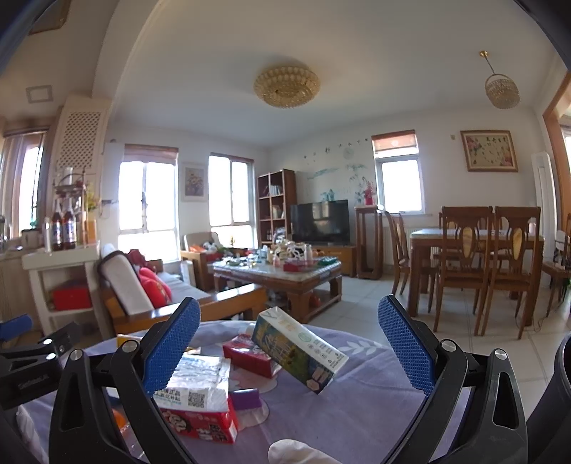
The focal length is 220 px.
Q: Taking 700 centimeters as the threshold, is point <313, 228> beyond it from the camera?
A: No
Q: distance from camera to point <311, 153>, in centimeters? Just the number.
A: 416.5
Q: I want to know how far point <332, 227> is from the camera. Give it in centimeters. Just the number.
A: 366.6
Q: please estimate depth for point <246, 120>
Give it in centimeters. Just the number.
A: 334.9
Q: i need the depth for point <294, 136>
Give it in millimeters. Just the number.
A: 4250
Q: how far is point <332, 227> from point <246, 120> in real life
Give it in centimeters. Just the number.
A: 237.0
